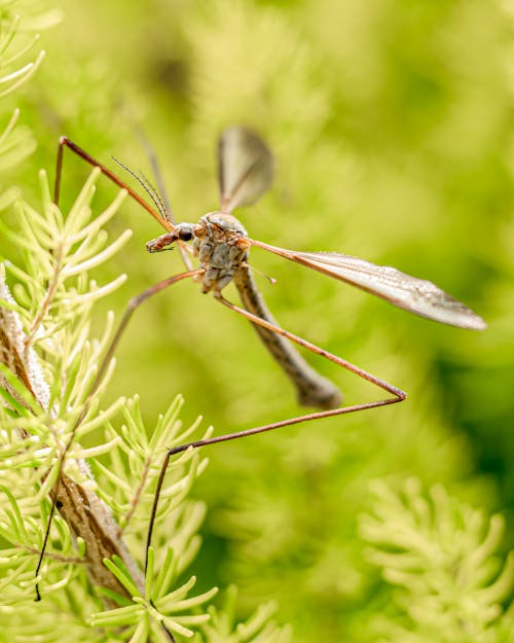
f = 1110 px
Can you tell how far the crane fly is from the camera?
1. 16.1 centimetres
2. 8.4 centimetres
2.
